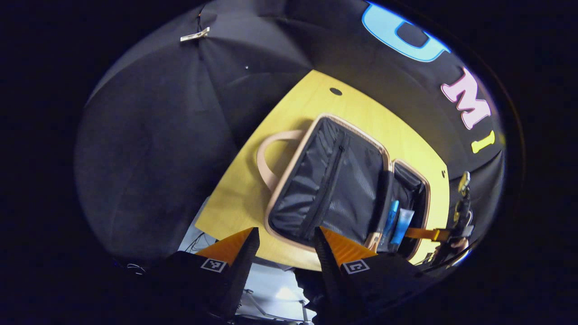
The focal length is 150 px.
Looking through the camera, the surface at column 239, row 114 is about 49.4 cm away.
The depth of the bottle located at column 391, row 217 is 27.1 cm.
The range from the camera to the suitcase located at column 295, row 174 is 24.5 cm.
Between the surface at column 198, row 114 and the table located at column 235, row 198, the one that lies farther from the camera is the surface at column 198, row 114.
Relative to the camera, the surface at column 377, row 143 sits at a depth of 31.7 cm.
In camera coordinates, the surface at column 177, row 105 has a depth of 26.5 cm.
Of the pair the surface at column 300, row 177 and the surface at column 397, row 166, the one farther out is the surface at column 397, row 166.
